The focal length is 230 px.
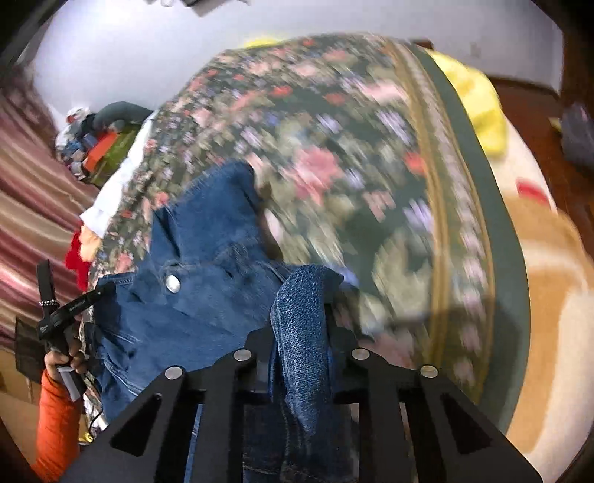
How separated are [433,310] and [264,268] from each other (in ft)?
0.384

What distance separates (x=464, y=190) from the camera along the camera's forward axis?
0.123 metres

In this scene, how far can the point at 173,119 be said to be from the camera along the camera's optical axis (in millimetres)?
452

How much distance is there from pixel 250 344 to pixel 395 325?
0.084m

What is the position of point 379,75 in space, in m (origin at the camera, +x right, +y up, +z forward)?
(0.105, 0.230, 0.219)

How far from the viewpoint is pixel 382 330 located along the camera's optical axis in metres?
0.124

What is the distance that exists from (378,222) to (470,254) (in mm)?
64

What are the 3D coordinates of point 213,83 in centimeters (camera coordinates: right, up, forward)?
(-20.9, 40.9, 41.7)

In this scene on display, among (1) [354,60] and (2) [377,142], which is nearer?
(2) [377,142]

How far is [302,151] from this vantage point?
0.648ft

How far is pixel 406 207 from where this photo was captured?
5.37 inches

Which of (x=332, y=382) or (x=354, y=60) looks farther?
(x=354, y=60)

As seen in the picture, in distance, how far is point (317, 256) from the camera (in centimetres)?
16.7

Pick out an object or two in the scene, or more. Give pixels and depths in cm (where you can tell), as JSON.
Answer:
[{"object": "yellow cloth", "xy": [479, 108]}, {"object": "metal button", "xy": [173, 283], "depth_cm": 20.8}, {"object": "cream blanket", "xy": [550, 297]}, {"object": "striped curtain", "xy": [33, 193]}]

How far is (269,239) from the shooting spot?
0.192 metres

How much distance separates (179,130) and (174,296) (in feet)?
1.391

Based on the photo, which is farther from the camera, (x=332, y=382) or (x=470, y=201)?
(x=470, y=201)

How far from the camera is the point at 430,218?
12.5 cm
